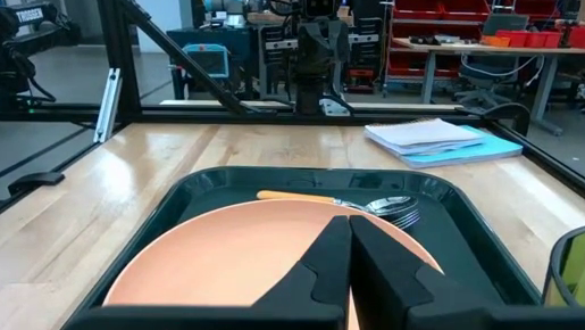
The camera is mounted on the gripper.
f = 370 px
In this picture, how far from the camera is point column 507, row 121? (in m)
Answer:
0.709 m.
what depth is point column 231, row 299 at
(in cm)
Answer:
29.2 cm.
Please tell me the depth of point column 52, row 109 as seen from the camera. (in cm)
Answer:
75.8 cm.
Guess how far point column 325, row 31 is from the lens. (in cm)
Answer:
53.3 cm.
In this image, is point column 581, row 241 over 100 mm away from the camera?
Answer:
Yep.
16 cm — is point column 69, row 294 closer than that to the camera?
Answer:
Nope.
